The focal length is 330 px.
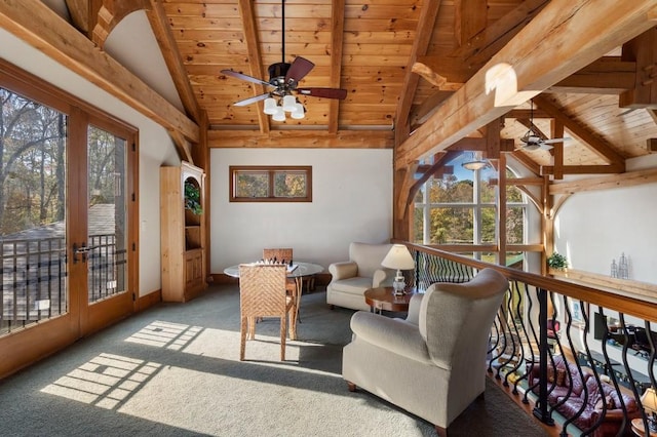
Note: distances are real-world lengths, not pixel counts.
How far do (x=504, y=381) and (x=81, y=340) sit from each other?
4020mm

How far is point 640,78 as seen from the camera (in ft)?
9.80

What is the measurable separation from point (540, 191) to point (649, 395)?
6.47m

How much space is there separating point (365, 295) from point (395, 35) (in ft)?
12.6

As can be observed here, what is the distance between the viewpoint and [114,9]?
11.1 ft

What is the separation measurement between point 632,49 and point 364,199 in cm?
428

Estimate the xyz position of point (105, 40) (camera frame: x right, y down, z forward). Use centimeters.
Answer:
(-241, -192, 351)

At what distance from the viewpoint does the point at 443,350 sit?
6.23 ft

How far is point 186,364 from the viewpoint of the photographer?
2.86 meters

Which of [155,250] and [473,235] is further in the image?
[473,235]

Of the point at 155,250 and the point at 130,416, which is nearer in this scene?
the point at 130,416

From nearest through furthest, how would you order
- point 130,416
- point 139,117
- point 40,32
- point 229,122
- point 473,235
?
point 130,416
point 40,32
point 139,117
point 229,122
point 473,235

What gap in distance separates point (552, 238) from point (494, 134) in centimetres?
456

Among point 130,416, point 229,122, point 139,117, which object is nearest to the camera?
point 130,416

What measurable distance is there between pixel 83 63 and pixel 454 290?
12.4ft

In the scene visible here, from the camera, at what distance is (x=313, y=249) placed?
257 inches

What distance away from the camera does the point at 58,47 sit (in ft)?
9.09

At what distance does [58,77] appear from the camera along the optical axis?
123 inches

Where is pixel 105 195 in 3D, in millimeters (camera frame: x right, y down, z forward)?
(-2657, -275, 3869)

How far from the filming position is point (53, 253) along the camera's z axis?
3.08m

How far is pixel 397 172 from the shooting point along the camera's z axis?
641 cm

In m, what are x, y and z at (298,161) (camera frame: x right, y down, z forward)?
(-0.61, -1.14, 6.52)

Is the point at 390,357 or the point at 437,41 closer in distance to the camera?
the point at 390,357
